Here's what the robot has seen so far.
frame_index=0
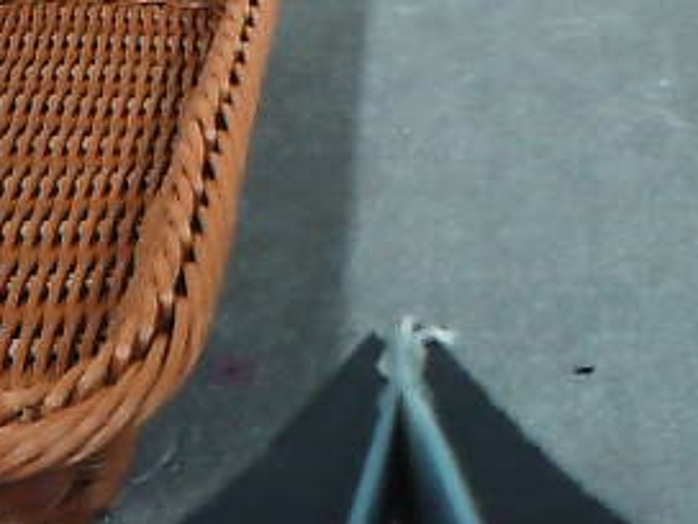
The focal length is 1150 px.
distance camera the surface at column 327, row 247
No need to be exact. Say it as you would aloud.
Thirteen inches.
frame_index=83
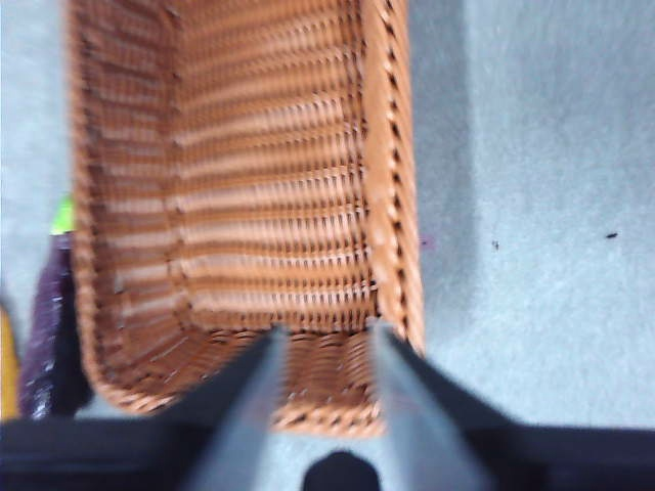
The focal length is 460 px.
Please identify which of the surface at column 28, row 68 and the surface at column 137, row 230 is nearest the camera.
The surface at column 137, row 230.
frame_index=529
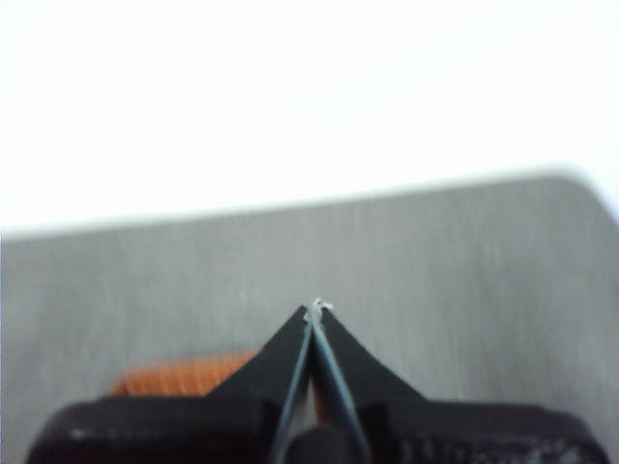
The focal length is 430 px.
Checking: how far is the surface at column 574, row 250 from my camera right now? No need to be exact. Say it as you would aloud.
Twenty-four inches.
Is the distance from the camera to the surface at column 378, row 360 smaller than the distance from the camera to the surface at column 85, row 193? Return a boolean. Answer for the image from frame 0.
True
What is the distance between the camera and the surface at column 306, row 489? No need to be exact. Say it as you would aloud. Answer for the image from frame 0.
Four inches.
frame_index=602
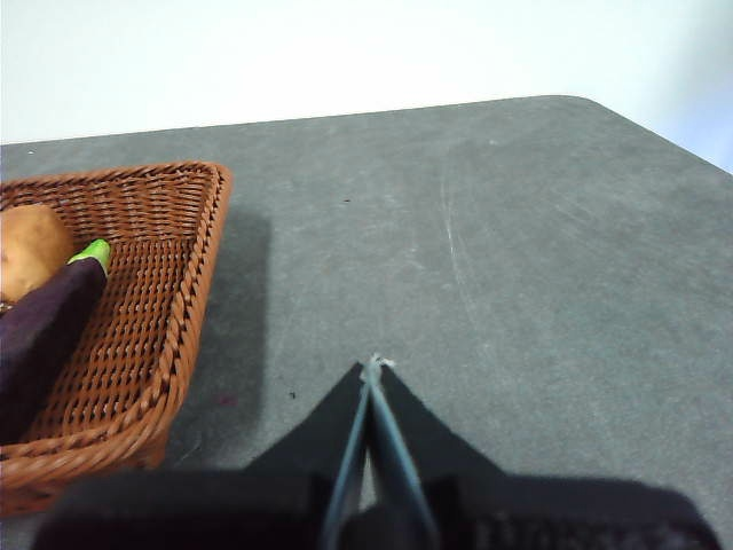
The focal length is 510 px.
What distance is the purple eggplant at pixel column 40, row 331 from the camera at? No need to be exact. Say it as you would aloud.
Eleven inches.
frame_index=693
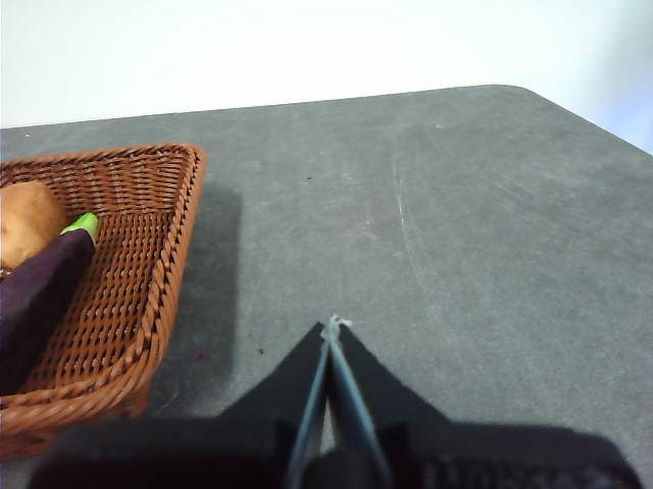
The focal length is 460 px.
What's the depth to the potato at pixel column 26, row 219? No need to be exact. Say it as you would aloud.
Twelve inches.
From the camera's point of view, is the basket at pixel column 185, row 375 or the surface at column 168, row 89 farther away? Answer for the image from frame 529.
The surface at column 168, row 89.
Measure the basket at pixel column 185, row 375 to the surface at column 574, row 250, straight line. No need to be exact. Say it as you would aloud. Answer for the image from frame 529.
Twenty-one inches.
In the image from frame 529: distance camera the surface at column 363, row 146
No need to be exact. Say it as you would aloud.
Twenty-six inches.
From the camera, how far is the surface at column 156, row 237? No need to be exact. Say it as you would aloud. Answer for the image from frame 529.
Twenty-eight inches.
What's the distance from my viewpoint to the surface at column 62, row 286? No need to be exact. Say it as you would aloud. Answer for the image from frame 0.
Twelve inches.
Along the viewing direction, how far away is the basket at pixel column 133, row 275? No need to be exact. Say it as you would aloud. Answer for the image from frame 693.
Thirteen inches.
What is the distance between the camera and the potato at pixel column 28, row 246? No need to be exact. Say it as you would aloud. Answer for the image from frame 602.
Twelve inches.
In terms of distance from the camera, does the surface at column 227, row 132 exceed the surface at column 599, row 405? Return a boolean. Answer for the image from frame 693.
True
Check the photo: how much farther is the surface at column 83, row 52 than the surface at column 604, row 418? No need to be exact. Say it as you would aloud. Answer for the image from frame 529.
Four inches.
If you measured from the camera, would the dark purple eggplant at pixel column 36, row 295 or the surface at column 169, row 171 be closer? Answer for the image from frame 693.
The dark purple eggplant at pixel column 36, row 295.
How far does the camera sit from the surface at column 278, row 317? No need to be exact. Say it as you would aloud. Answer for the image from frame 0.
Twelve inches.
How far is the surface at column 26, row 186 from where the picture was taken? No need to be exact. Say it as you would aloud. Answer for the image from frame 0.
Thirteen inches.
